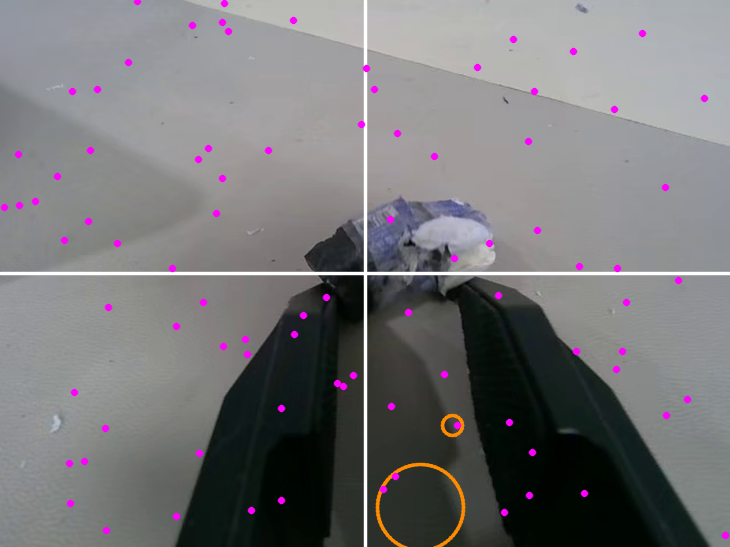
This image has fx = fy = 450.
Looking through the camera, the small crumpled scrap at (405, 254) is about nine centimetres away.
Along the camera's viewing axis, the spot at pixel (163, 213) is twelve centimetres out.
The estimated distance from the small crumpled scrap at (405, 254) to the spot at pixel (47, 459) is eight centimetres.
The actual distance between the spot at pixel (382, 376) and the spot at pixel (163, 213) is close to seven centimetres.
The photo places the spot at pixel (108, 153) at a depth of fourteen centimetres.
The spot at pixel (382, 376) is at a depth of ten centimetres.
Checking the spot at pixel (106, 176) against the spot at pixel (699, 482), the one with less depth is the spot at pixel (699, 482).
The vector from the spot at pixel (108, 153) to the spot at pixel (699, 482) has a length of seventeen centimetres.
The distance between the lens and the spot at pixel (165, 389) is nine centimetres.
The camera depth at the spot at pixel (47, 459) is eight centimetres.
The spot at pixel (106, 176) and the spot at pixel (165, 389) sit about seven centimetres from each other.
